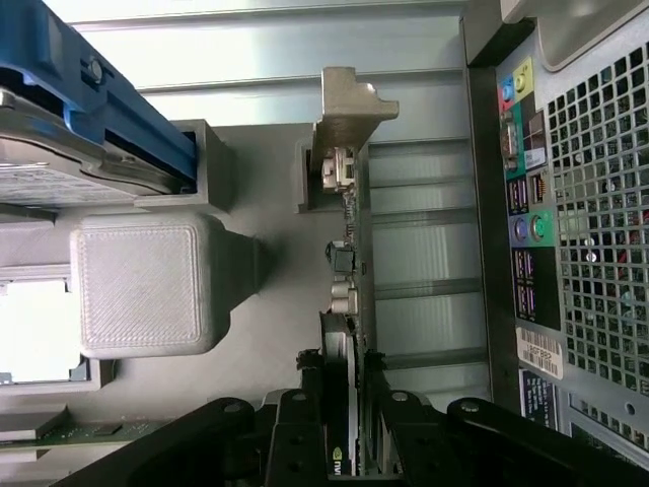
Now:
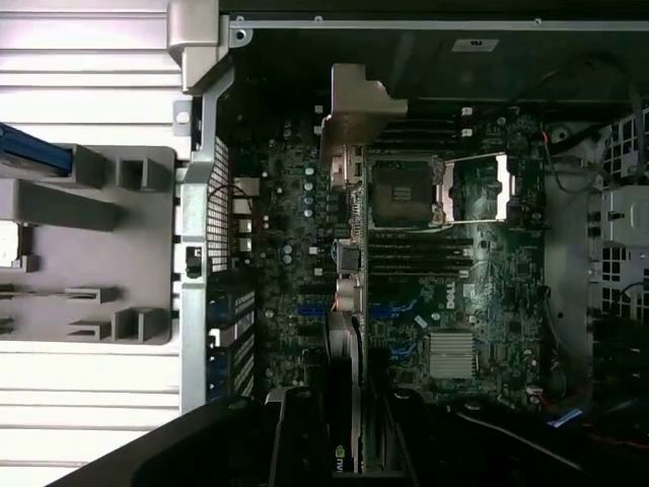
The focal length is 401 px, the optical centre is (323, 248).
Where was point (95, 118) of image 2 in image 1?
[203, 77]
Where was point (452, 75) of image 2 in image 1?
out of view
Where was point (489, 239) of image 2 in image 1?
out of view
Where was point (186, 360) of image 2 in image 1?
out of view
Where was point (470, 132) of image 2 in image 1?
out of view
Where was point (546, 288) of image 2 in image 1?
out of view
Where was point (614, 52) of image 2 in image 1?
out of view
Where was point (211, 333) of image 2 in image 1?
out of view
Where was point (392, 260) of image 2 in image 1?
out of view
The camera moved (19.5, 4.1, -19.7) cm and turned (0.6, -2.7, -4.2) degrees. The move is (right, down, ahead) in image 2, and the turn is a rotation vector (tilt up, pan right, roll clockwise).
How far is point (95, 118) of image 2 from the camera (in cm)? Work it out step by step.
In image 1: (203, 77)
Lens distortion: small
Without the rotation = (203, 77) rotated by (-0.6, 2.7, 4.2) degrees = (236, 76)
Parallax in x = 236 − 95 = 141 px
Pixels from centre = 236 − 323 = -87 px
Depth = (focal length × move right − pixels from centre × move ahead) ÷ parallax = (401 × 19.5 − (-87) × (-19.7)) ÷ 141 = (7819.5 − 1713.9) ÷ 141 = 6105.6 ÷ 141 = 43.3 cm
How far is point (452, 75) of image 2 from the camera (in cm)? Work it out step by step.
In image 1: out of view, so can't triangulate
Estimated depth ≈ 34.0 cm
